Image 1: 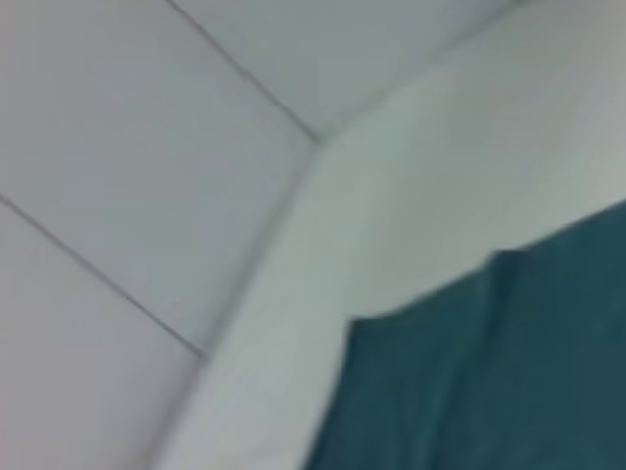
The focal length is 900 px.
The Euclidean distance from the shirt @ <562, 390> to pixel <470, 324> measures 5.1 inches.
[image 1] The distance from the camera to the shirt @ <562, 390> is 21.3 inches.
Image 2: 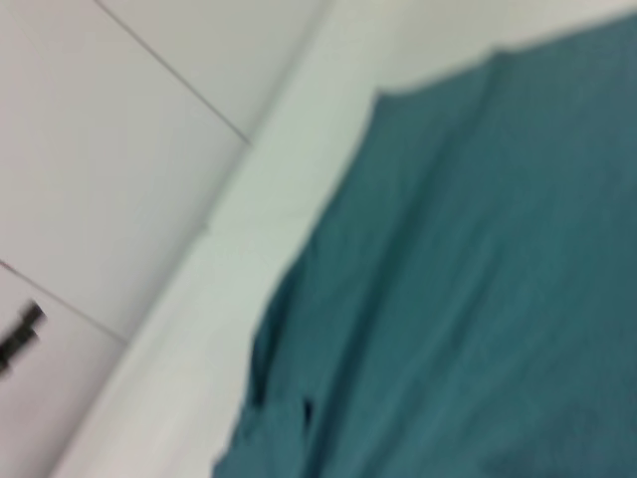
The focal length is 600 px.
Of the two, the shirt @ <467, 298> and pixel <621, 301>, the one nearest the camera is pixel <621, 301>.
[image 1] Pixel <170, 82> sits 49.1 inches from the camera.
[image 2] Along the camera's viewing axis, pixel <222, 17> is 41.9 inches out.
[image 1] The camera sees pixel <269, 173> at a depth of 51.4 inches.
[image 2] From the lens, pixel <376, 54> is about 35.5 inches away.
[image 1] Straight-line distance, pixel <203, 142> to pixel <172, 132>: 1.9 inches.
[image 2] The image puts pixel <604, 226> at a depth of 15.6 inches.
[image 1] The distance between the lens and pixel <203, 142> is 49.4 inches.
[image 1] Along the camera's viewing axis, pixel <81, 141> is 45.2 inches out.
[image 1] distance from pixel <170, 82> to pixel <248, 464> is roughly 24.1 inches
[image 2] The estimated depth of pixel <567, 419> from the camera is 13.0 inches.
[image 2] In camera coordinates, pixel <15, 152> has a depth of 34.7 inches.
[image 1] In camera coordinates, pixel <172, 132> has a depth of 48.5 inches.
